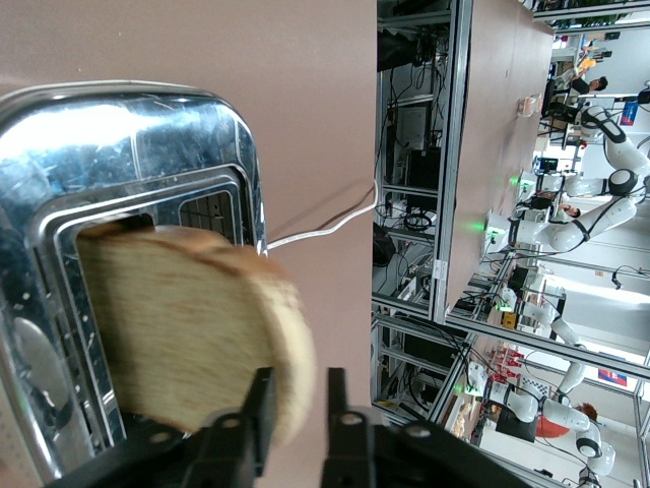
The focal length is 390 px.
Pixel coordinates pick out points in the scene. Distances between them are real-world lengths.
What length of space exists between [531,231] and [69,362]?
6.754 ft

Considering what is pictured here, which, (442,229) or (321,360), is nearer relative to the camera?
(321,360)

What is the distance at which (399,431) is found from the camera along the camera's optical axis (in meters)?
0.110

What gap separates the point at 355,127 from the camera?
0.688 m

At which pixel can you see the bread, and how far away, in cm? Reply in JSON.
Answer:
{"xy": [184, 325], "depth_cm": 17.5}

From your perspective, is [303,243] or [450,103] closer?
[303,243]

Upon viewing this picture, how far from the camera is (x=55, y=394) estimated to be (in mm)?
169

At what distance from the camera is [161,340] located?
0.182 meters

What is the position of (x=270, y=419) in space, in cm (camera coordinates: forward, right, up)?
(14.0, -2.0, -6.2)

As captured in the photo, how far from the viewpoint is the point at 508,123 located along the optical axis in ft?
6.156

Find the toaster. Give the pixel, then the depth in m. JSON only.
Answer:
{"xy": [153, 133], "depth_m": 0.181}

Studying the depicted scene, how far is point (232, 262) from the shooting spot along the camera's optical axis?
16.2 cm

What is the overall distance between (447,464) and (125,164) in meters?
0.168

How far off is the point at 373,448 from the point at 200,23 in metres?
0.425

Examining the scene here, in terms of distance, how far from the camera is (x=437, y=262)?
4.825 feet

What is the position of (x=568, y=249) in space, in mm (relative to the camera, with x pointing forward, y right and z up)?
(1898, 1172, -19)

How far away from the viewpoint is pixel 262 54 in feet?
1.549

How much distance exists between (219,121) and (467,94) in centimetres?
120.3

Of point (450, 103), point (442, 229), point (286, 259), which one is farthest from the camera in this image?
point (442, 229)
